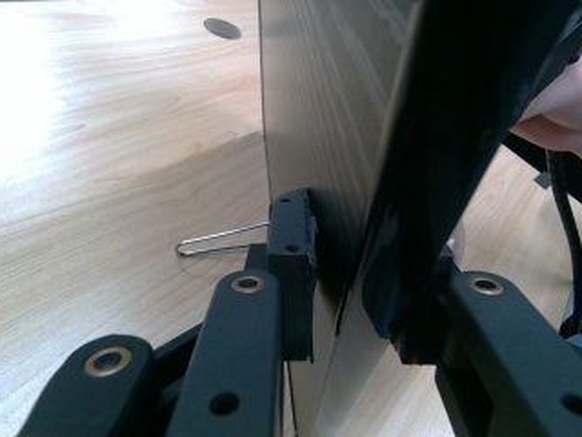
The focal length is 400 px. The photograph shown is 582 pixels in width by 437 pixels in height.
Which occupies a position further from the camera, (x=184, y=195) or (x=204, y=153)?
(x=204, y=153)

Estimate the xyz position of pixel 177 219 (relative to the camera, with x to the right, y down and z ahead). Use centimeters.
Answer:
(-8.5, 0.1, 30.0)

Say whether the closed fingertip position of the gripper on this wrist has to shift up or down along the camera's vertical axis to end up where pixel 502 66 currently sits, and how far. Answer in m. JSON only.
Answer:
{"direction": "up", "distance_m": 0.021}

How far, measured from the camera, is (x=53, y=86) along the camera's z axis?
345 millimetres

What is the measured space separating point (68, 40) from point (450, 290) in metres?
0.442

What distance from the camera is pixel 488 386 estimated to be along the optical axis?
60mm

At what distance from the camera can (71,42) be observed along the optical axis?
1.278 ft

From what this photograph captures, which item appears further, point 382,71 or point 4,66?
point 4,66

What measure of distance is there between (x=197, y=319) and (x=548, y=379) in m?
0.228

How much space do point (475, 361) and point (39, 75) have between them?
15.94 inches

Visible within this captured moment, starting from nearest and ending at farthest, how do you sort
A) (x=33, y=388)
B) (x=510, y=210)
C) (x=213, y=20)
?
(x=33, y=388), (x=510, y=210), (x=213, y=20)

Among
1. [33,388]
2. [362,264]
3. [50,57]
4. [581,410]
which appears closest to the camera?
[581,410]

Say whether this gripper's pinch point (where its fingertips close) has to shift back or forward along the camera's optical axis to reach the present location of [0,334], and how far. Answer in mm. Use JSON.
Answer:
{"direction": "forward", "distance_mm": 103}

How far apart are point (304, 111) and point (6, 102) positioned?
0.291 metres

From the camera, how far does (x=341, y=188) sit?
8.2 centimetres

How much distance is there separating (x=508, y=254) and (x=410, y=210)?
41.3cm

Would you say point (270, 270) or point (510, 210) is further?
point (510, 210)

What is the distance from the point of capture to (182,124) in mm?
368

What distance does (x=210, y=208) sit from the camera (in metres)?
0.317

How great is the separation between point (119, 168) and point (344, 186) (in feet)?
0.905

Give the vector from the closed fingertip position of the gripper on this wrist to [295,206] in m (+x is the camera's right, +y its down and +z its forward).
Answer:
(-0.012, -0.005, 0.000)

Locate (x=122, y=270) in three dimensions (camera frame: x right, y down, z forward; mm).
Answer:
(-110, 34, 260)

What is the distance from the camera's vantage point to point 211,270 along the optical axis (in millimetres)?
282

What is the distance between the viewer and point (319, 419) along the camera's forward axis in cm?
12.1

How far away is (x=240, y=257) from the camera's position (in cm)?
29.8

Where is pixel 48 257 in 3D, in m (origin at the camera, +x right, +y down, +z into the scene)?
(-0.151, 0.024, 0.249)

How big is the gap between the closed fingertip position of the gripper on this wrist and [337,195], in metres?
0.027
